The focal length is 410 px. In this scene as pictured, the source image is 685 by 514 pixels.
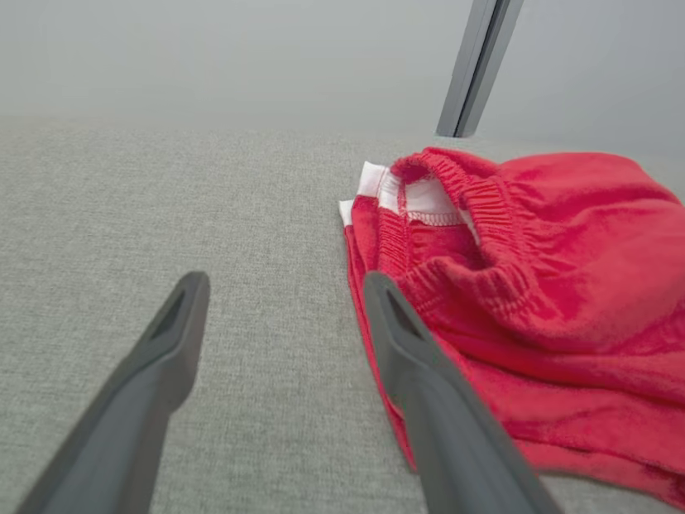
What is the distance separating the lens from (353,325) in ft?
0.571

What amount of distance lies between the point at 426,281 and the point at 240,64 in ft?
1.787

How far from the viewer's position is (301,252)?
0.206m

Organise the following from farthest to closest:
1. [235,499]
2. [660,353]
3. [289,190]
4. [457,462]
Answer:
[289,190], [660,353], [235,499], [457,462]

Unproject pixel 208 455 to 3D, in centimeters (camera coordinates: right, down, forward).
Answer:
(-4.4, 6.6, 12.9)

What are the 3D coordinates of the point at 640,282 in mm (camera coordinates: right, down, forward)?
(99, 9, 142)

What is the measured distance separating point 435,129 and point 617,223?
51.6 centimetres

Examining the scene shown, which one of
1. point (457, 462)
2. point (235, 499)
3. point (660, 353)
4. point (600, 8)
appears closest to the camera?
point (457, 462)

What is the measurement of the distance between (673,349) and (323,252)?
0.143 metres

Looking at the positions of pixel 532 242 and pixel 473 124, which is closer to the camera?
pixel 532 242

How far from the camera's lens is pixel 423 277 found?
0.151 m

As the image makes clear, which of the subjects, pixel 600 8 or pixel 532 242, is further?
pixel 600 8

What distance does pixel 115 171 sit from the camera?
0.252 m

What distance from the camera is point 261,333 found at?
6.50 inches

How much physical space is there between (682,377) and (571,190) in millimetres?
78

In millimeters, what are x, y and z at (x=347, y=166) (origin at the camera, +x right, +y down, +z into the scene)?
(4, -64, 286)

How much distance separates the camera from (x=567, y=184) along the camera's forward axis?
179mm

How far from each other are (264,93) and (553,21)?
1.336 ft

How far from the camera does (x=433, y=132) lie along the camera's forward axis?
0.647 m

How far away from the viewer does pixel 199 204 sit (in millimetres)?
229

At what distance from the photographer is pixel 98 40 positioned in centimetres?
54.5

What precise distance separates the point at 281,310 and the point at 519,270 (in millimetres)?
95

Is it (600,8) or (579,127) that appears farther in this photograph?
(579,127)
